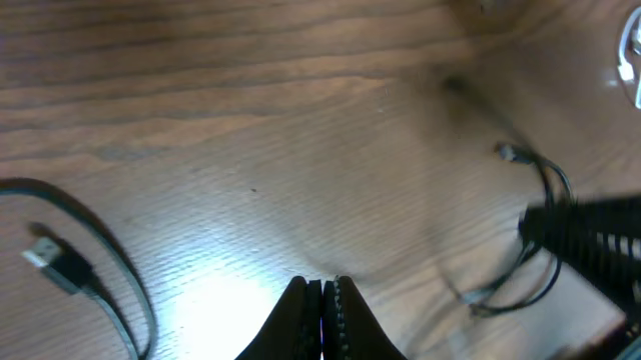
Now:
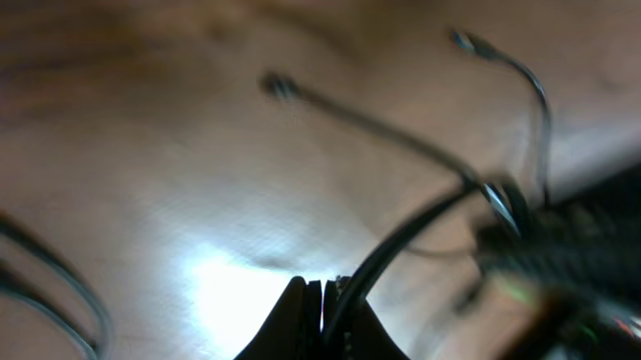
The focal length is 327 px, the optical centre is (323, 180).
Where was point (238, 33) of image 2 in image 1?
[317, 111]
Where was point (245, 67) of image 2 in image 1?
[317, 138]
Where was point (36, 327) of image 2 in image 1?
[100, 328]
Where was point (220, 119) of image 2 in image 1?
[288, 177]
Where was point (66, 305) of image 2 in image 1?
[128, 313]
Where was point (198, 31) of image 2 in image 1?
[288, 106]
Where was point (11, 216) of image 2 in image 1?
[110, 229]
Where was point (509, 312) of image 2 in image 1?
out of view
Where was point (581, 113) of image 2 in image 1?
hidden
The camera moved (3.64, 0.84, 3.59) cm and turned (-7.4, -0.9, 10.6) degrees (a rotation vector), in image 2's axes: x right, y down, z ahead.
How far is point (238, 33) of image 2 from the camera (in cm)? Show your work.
In image 1: (317, 111)
Lens distortion: small
Corrected for the turn = (317, 111) rotated by (7.4, 0.9, -10.6) degrees = (305, 68)
Disparity in x = 305 - 238 = 67 px
Pixels from centre = 305 - 323 = -18 px
Depth = (focal length * move right - pixels from centre * move ahead) / disparity = (327 * 3.64 - (-18) * 3.59) / 67 = (1190.28 - (-64.62)) / 67 = 1254.9 / 67 = 18.7 cm
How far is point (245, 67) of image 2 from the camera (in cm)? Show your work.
In image 1: (317, 138)
Lens distortion: small
Corrected for the turn = (317, 138) rotated by (7.4, 0.9, -10.6) degrees = (310, 96)
Disparity in x = 310 - 245 = 65 px
Pixels from centre = 310 - 323 = -13 px
Depth = (focal length * move right - pixels from centre * move ahead) / disparity = (327 * 3.64 - (-13) * 3.59) / 65 = (1190.28 - (-46.67)) / 65 = 1236.95 / 65 = 19.0 cm
